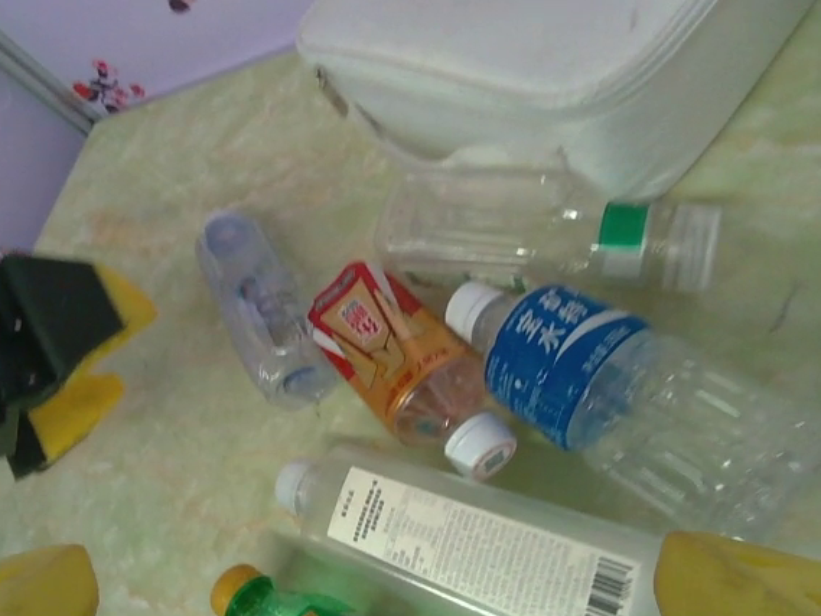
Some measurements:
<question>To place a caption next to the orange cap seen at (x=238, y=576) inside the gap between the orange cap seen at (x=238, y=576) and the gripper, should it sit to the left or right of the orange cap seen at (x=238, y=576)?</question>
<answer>right</answer>
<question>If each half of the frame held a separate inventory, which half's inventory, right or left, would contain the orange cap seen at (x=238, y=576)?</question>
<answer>left</answer>
